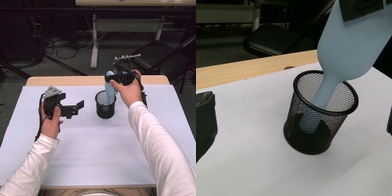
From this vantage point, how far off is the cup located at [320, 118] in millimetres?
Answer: 220mm
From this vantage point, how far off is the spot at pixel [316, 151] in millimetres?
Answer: 270mm
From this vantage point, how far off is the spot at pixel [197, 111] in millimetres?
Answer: 76mm
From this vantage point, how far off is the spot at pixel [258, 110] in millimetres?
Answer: 319mm
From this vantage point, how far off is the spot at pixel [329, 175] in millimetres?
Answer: 255mm
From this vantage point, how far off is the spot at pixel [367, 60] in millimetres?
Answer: 204mm
